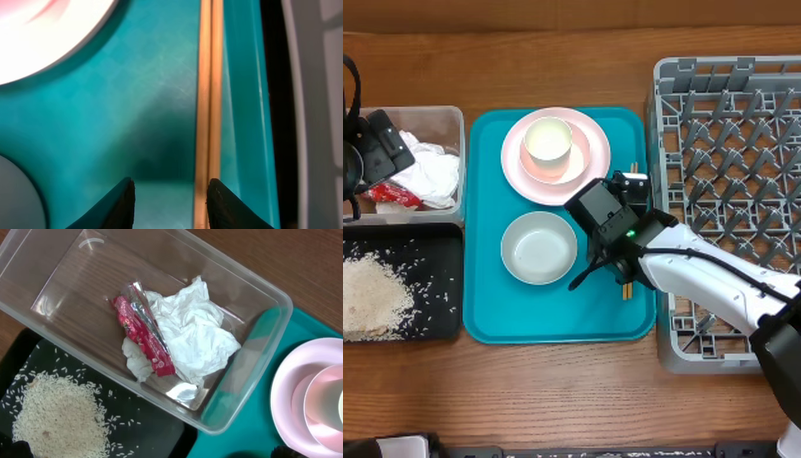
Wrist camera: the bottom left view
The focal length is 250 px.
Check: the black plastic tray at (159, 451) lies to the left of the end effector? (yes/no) No
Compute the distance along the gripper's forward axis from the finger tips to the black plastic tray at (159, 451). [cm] 20.1 centimeters
